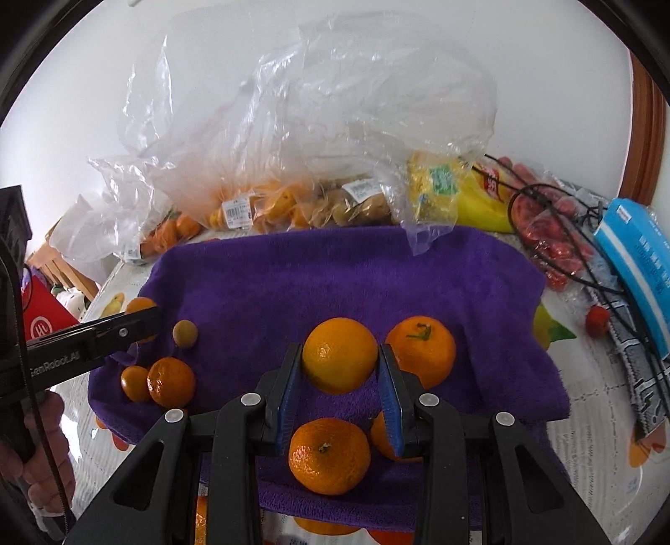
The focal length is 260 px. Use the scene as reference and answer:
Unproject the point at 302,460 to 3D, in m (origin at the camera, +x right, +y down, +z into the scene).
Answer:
(-0.017, 0.081, 0.099)

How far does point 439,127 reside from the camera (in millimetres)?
158

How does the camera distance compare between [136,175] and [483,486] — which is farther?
[136,175]

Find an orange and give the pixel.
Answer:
(339, 354)

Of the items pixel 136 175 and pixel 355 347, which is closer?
pixel 355 347

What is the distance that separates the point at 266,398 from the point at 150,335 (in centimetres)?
11.9

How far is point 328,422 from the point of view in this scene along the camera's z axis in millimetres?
116

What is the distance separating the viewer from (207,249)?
24.8 centimetres

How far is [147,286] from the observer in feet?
0.721

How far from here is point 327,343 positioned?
0.343 ft

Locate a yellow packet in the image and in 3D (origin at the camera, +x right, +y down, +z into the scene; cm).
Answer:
(436,189), at (9.3, -9.2, 22.5)

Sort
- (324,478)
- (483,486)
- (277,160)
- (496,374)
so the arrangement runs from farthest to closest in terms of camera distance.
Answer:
(277,160), (496,374), (324,478), (483,486)

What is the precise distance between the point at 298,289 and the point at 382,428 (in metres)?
0.143

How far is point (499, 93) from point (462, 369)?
13.74 inches

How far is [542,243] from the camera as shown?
17.8cm

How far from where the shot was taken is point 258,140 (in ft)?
0.673

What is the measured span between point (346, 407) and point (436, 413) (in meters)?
0.092

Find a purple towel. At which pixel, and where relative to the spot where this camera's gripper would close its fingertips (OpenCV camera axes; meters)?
(335,277), offset (-0.005, -0.043, 0.098)

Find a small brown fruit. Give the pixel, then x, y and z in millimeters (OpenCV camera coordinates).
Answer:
(185, 333), at (-131, 41, 189)

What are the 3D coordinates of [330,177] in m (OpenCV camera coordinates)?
(-0.010, -0.117, 0.264)

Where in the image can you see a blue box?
(637, 256)

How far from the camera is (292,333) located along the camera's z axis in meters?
0.195
